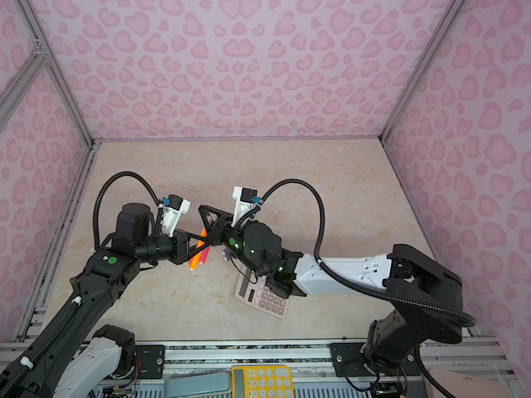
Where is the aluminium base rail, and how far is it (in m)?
(146, 358), 0.749 m
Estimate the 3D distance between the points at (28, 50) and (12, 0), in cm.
13.2
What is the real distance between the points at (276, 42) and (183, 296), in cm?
80.5
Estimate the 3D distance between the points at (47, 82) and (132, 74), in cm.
26.8
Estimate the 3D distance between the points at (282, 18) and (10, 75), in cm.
77.8
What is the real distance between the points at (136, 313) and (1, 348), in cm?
34.1
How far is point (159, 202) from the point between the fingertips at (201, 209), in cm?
11.7
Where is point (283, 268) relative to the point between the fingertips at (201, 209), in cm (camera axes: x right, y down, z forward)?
17.5, 10.2, -13.1
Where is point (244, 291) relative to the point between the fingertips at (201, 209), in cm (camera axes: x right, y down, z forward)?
11.3, 22.9, 7.2
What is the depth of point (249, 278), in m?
0.851
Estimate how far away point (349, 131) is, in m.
1.250
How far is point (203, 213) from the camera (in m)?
0.754
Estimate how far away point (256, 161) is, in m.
1.166
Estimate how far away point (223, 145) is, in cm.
122.1
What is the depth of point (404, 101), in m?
1.107
